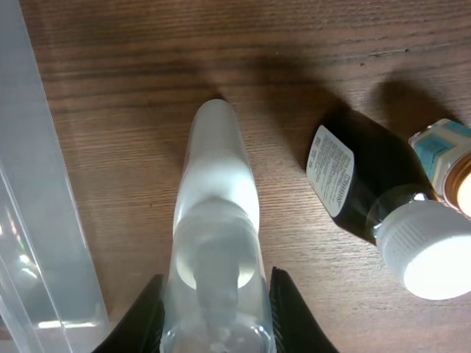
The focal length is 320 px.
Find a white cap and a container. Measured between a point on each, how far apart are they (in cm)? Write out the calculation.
White cap: at (438, 251), depth ~ 10.0 cm
Container: at (368, 180), depth ~ 13.4 cm
Difference in the image plane ~ 2.2 cm
Depth difference = 13.4 - 10.0 = 3.4 cm
Straight-line distance = sqrt(difference in the image plane**2 + depth difference**2) = sqrt(2.2**2 + 3.4**2) = 4.0 cm
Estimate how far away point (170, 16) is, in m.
0.172
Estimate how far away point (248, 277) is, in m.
0.080
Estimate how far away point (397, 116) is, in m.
0.194
